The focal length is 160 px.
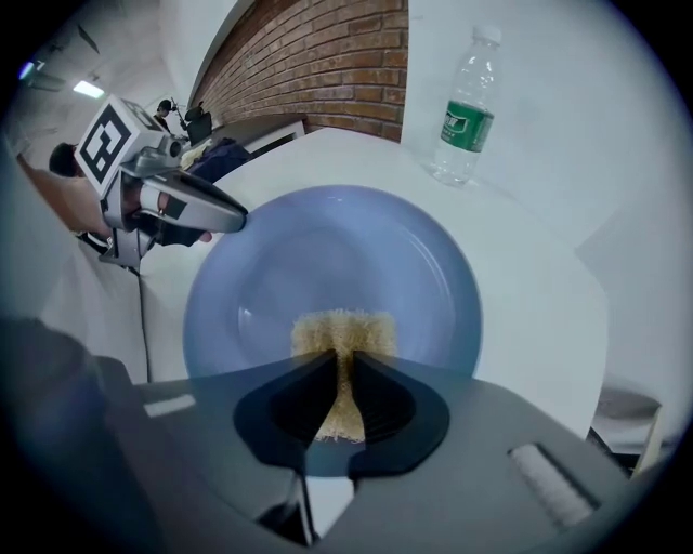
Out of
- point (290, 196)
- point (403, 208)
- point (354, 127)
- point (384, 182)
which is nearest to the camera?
point (403, 208)

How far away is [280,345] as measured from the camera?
0.426 feet

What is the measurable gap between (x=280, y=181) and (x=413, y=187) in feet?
0.731

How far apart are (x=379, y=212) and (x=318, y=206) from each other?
0.070 metres

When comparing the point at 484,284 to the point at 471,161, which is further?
the point at 471,161

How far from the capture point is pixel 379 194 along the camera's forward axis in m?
0.162

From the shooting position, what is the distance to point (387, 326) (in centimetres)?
12.0

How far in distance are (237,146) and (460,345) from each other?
2.840 feet

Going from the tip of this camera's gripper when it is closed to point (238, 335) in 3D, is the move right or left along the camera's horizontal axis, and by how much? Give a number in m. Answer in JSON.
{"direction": "left", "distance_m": 0.094}

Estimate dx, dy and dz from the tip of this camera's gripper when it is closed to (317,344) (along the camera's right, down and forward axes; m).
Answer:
(-0.015, 0.006, 0.014)

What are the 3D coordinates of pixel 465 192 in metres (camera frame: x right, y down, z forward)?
(0.187, -0.121, 0.209)

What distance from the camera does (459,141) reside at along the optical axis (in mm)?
152

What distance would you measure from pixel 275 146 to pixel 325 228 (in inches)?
30.86

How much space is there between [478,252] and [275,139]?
881mm

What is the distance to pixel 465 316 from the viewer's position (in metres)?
0.100

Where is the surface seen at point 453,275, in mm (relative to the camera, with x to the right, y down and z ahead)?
(89, 5, 121)

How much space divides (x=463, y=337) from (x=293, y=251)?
17.3 cm

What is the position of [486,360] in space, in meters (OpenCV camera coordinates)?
(0.122, 0.079, 0.104)

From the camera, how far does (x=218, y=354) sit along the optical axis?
0.115 m

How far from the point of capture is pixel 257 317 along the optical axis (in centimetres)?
14.2

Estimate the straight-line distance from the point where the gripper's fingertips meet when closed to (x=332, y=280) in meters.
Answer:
0.066

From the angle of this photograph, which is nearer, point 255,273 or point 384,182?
point 255,273

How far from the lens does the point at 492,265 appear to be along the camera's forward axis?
0.484 ft

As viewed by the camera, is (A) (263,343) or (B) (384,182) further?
(B) (384,182)

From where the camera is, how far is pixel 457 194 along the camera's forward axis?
0.207 meters

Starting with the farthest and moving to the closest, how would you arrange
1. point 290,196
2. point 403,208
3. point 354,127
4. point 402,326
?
point 354,127, point 290,196, point 403,208, point 402,326

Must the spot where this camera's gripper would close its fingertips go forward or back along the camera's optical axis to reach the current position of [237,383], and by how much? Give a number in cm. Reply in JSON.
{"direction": "back", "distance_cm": 5.4}
